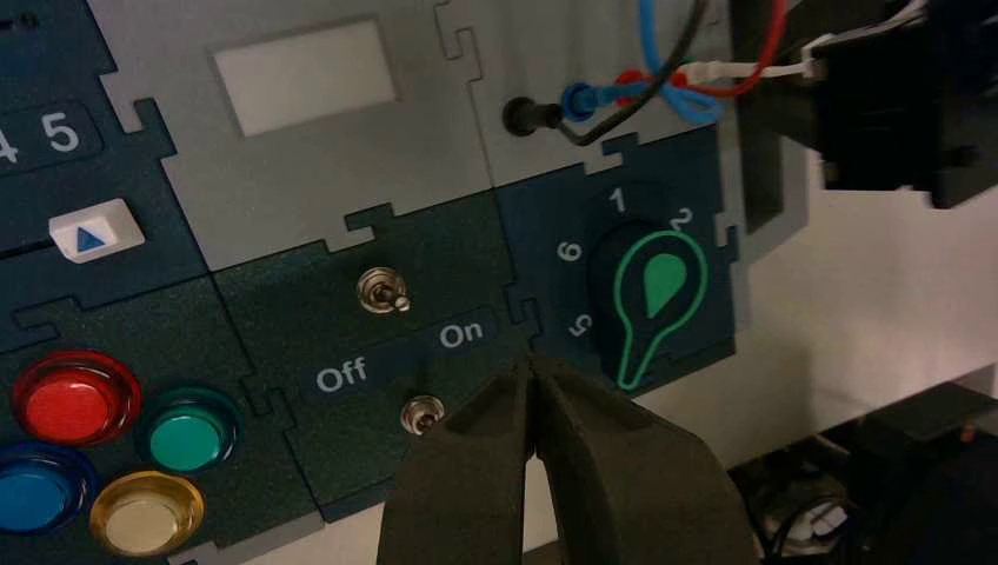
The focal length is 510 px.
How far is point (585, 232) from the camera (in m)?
0.202
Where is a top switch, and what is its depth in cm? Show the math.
Position in the image: (384, 291)
Opposite edges: (357, 290), (407, 290)
Size in pixels = 407 − 357 = 50 px
True size ≈ 1.8 cm
Depth = focal length × true size / size in pixels = 510 × 1.8 / 50 = 18.4 cm
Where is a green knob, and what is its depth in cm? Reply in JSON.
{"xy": [647, 288], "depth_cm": 19.3}
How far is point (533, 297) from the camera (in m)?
0.202
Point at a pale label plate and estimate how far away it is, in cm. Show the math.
Position in the image: (305, 73)
Opposite edges: (227, 94), (385, 55)
Size in pixels = √((385 − 227)² + (94 − 55)²) = 163 px
True size ≈ 4.9 cm
Depth = focal length × true size / size in pixels = 510 × 4.9 / 163 = 15.3 cm
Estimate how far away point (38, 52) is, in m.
0.137
